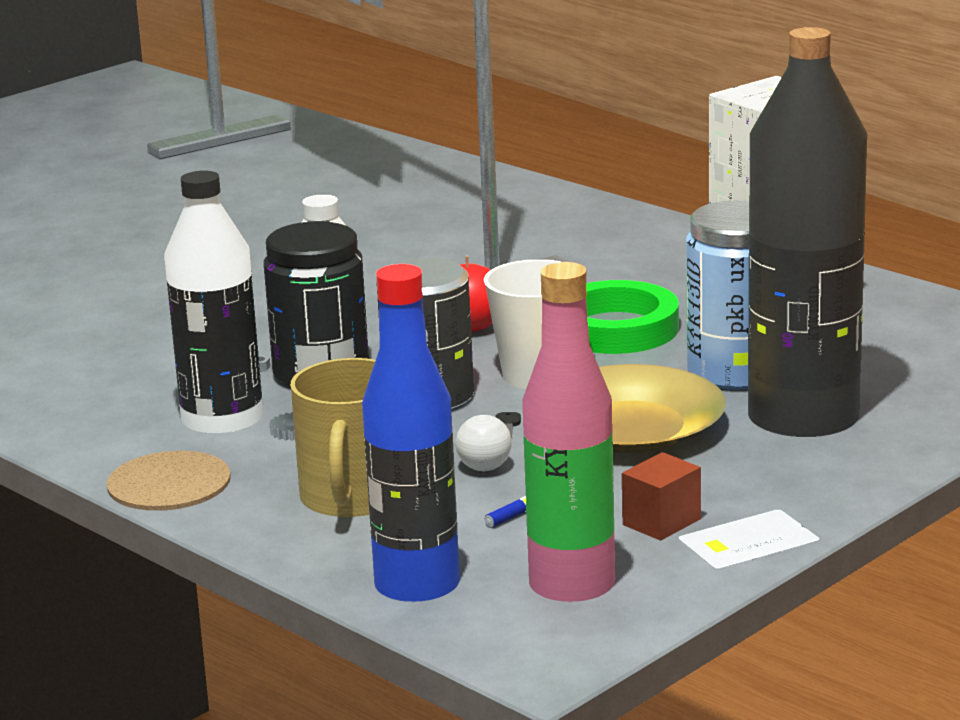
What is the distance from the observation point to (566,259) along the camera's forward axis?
7.096ft

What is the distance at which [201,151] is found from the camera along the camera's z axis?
250.2cm

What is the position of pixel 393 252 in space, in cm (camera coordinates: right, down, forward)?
(-8.2, -10.2, 219.8)

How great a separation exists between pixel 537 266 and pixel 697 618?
1.519 ft

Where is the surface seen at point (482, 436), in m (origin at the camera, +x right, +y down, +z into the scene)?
(0.002, 0.058, 1.738)

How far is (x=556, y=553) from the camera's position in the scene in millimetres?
1561

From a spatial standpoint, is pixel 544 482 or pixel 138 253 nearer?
pixel 544 482

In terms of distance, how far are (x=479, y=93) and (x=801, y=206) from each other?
1.322ft

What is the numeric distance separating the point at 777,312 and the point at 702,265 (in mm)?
104

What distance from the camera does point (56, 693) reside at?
3.016m

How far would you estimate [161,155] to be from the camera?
2.480 meters

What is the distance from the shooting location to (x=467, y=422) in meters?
1.751

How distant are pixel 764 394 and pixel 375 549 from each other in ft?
1.236

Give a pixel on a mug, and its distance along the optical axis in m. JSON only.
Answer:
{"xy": [332, 436], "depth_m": 1.650}

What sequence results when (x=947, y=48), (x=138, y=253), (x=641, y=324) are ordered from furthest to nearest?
(x=947, y=48) > (x=138, y=253) > (x=641, y=324)

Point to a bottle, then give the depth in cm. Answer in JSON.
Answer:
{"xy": [212, 313], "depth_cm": 180.3}

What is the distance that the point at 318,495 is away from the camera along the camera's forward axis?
67.06 inches

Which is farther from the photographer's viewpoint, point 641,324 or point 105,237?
point 105,237

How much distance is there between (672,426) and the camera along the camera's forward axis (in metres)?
1.812
